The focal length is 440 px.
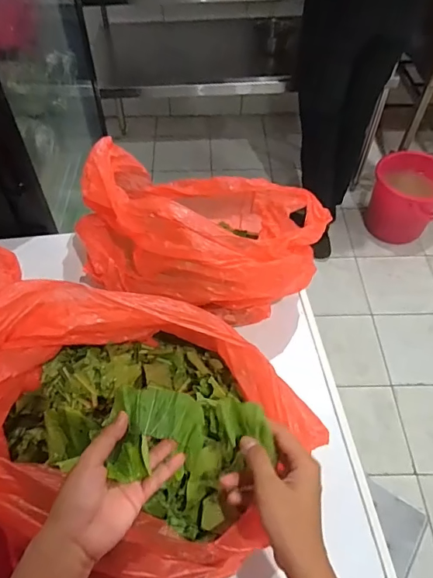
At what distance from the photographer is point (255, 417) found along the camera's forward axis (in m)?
0.41

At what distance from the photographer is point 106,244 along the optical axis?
0.69m

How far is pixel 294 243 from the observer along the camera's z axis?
24.22 inches

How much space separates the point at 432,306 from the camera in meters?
1.82

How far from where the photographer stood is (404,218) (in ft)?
6.42

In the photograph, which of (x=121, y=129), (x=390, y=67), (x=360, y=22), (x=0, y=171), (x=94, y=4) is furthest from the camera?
(x=121, y=129)

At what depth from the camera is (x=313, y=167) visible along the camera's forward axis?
1.74 metres

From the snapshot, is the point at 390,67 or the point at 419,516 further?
the point at 390,67

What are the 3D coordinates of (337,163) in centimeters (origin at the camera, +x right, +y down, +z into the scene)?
(46.4, -48.3, 175.4)

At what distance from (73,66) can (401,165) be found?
139.7 cm

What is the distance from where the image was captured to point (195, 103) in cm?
258.7

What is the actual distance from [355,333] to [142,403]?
1.44 meters

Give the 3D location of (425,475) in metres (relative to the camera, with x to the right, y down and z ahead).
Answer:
(0.660, 0.591, 1.399)

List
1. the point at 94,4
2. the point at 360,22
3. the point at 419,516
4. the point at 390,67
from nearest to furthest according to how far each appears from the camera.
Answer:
the point at 419,516
the point at 360,22
the point at 390,67
the point at 94,4

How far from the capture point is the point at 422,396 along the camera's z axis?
156.4 cm

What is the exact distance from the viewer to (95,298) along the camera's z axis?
0.55 meters

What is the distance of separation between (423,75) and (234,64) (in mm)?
807

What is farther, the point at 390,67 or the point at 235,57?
the point at 235,57

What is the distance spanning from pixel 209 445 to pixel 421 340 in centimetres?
148.5

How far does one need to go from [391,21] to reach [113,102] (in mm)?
1559

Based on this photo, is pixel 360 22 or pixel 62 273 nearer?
pixel 62 273

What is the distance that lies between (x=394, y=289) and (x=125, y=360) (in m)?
1.52

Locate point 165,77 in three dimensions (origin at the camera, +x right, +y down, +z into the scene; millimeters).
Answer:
(-249, -1014, 2166)
